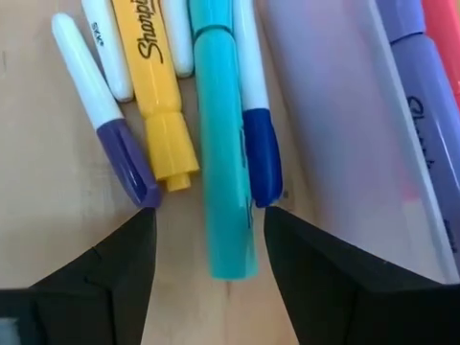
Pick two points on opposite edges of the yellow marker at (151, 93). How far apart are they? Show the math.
Actual span ≈ 1.7 cm
Edge pixels: (135, 97), (178, 87)
Span in pixels = sqrt((178 - 135)^2 + (97 - 87)^2) = 44 px
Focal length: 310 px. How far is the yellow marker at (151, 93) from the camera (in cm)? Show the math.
Depth = focal length * actual span / span in pixels = 310 * 1.7 / 44 = 12.0 cm
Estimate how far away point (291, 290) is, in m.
0.087
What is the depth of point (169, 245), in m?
0.123
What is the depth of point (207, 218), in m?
0.113
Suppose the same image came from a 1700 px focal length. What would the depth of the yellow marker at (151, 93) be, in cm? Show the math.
Depth = focal length * actual span / span in pixels = 1700 * 1.7 / 44 = 65.7 cm
